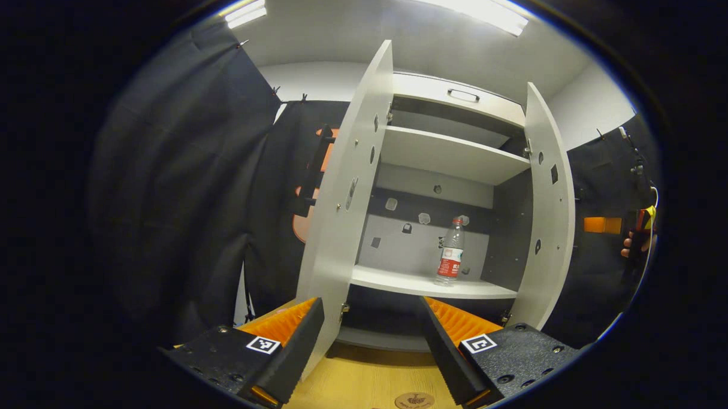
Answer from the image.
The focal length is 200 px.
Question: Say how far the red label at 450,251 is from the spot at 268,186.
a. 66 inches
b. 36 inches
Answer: b

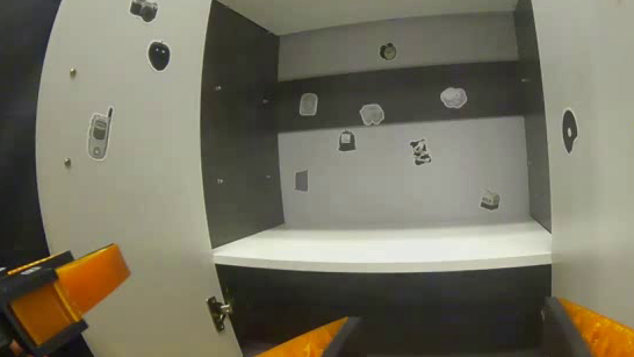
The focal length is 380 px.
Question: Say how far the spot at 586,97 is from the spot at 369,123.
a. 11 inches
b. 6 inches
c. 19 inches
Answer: c

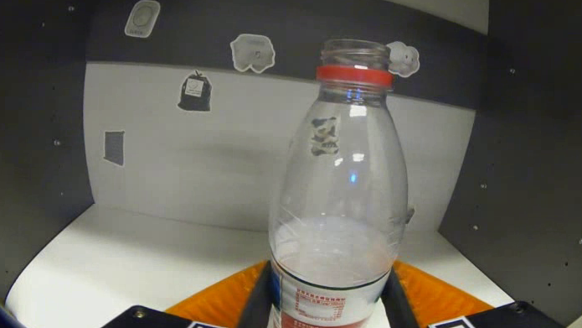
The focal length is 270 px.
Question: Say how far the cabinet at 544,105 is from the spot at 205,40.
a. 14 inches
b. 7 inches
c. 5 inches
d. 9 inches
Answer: a

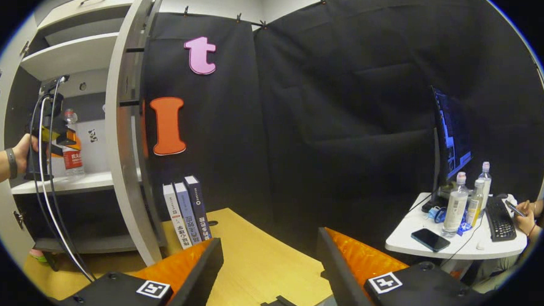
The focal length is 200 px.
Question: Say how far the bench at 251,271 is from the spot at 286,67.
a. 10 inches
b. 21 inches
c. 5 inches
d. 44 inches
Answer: d

